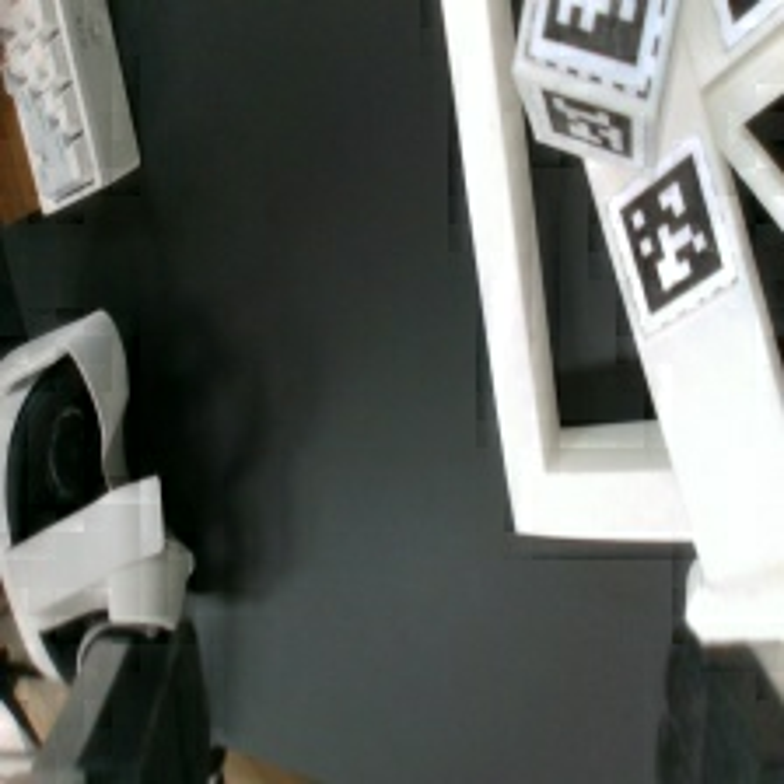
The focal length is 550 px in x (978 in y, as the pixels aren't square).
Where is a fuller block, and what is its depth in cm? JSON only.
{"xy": [589, 75], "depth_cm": 11.9}
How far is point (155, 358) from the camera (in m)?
0.451
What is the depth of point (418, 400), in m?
0.335
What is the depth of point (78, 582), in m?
0.390
